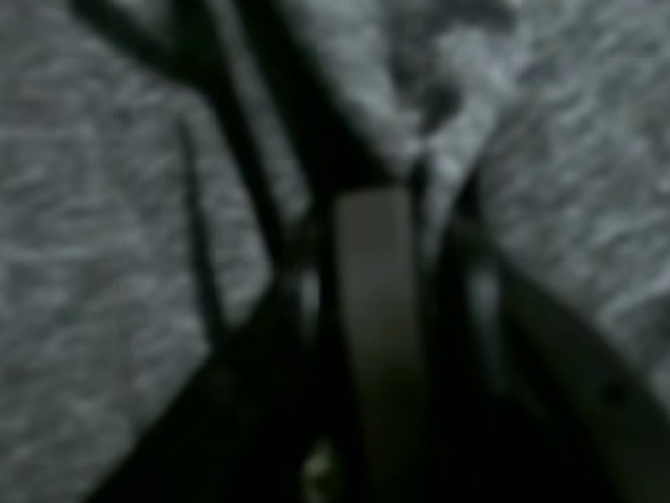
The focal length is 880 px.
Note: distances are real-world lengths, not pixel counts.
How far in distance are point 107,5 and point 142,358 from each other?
4.8cm

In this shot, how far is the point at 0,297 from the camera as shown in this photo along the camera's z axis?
10.8 cm

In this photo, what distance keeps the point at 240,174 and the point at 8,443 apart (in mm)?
43

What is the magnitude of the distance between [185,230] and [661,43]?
0.069 m

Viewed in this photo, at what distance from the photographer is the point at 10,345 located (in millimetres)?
106

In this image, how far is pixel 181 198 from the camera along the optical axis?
11.7 centimetres

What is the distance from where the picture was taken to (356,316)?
10.0 cm

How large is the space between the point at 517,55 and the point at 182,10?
0.148 ft

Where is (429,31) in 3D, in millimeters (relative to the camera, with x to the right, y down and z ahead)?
(13, -29, 119)

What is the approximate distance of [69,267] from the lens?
0.363ft

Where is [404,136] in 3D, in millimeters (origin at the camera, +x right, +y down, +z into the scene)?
(9, -15, 114)

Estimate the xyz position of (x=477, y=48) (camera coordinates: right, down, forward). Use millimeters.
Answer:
(19, -27, 118)

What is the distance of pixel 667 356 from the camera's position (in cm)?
11.0

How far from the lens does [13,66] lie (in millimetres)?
118

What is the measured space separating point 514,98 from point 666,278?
0.103 ft

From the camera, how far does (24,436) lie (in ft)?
0.340

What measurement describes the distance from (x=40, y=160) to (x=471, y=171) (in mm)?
54

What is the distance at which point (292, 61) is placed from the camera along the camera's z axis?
0.118 metres
